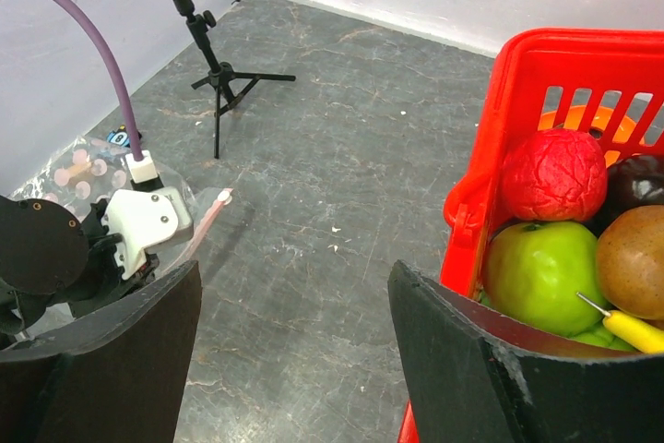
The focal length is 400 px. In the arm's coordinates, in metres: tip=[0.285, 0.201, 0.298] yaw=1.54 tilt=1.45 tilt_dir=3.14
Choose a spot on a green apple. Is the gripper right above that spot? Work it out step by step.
Green apple: pixel (536, 277)
Where the gripper would land: (364, 394)
Offset right in the picture: about 0.125 m
Offset up in the picture: about 0.038 m
Picture right, in the arm's axes = (cos(yaw), sin(yaw)) = (cos(1.54), sin(1.54)) = (0.031, 1.000)
Picture up, in the arm's axes = (-sin(yaw), cos(yaw)) = (-1.000, 0.031)
Move = offset right * picture right + offset up * picture up = 0.125 * (0.031, 1.000) + 0.038 * (-1.000, 0.031) = (-0.034, 0.126) m
Goal = tip + move = (0.285, 0.201) + (-0.034, 0.126) = (0.251, 0.327) m
Length of the move = sqrt((-0.034)^2 + 0.126^2) = 0.131 m
Lined up (within 0.02 m)? 0.131 >= 0.02, so no
